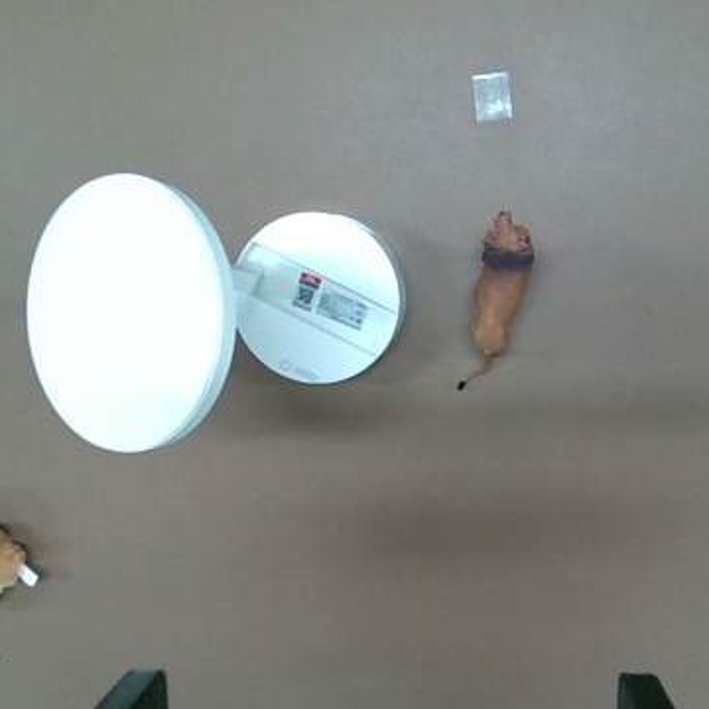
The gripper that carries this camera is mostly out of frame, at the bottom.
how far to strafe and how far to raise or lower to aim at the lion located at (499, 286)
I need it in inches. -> 1.8 inches right, 4.2 inches up.
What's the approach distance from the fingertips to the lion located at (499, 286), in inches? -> 13.1 inches.
